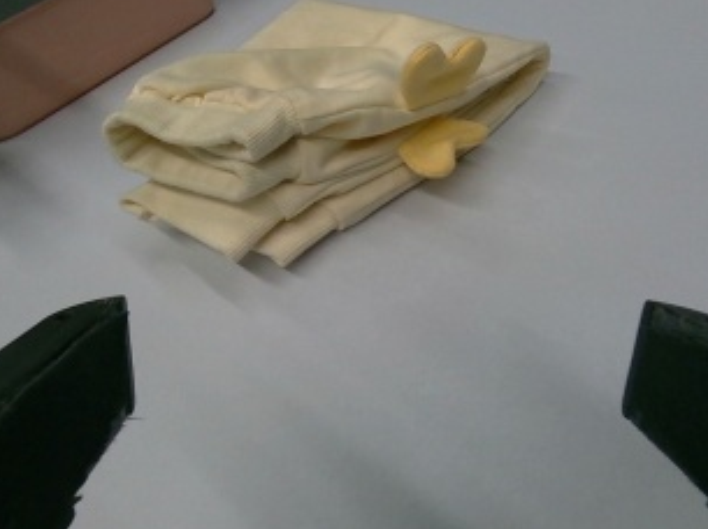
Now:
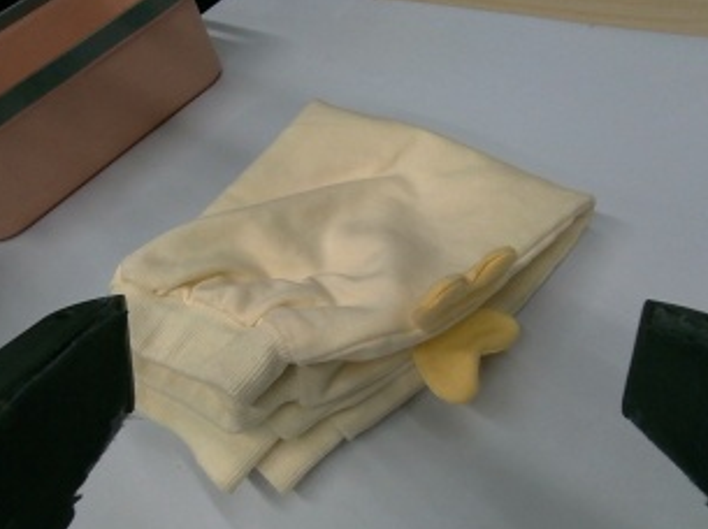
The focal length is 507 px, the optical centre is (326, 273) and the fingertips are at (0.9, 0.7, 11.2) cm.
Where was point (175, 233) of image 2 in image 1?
[187, 62]
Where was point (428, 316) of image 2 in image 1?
[412, 79]
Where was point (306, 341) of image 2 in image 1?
[310, 102]
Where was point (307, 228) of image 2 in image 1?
[303, 73]
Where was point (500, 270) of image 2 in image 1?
[472, 58]
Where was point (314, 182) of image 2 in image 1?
[309, 46]
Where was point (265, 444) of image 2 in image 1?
[268, 221]
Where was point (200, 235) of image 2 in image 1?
[210, 65]
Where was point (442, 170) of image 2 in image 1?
[420, 38]
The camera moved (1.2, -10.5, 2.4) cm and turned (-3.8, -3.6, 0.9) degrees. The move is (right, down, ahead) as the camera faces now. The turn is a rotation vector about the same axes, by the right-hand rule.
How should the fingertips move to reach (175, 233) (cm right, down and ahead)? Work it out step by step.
In image 1: (187, 62)
Lens distortion: small
With the camera's turn undone = (187, 62) rotated by (3.8, 3.6, -0.9) degrees = (213, 27)
Parallax in y = 27 - 233 = -206 px
Pixels from centre = 27 - 273 = -246 px
Depth = (focal length * move down - pixels from centre * move ahead) / parallax = (507 * (-10.5) - (-246) * 2.4) / (-206) = (-5323.5 - (-590.4)) / (-206) = -4733.1 / (-206) = 23.0 cm
Right of the camera = (x - centre x) * depth / focal length = (175 - 326) * 23.0 / 507 = -6.9 cm
Down from the camera = (y - centre y) * depth / focal length = (233 - 273) * 23.0 / 507 = -1.8 cm
Offset = (right, down, depth) - fingertips = (-6.9, -1.8, 23.0) - (0.9, 0.7, 11.2) = (-7.8, -2.5, 11.8) cm
Is that point where the fingertips would close? no
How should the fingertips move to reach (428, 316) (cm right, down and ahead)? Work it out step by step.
In image 1: (412, 79)
Lens distortion: small
With the camera's turn undone = (412, 79) rotated by (3.8, 3.6, -0.9) degrees = (445, 35)
Parallax in y = 35 - 316 = -281 px
Pixels from centre = 35 - 273 = -238 px
Depth = (focal length * move down - pixels from centre * move ahead) / parallax = (507 * (-10.5) - (-238) * 2.4) / (-281) = (-5323.5 - (-571.2)) / (-281) = -4752.3 / (-281) = 16.9 cm
Right of the camera = (x - centre x) * depth / focal length = (428 - 326) * 16.9 / 507 = 3.4 cm
Down from the camera = (y - centre y) * depth / focal length = (316 - 273) * 16.9 / 507 = 1.4 cm
Offset = (right, down, depth) - fingertips = (3.4, 1.4, 16.9) - (0.9, 0.7, 11.2) = (2.5, 0.7, 5.7) cm
Is that point where the fingertips would close? no
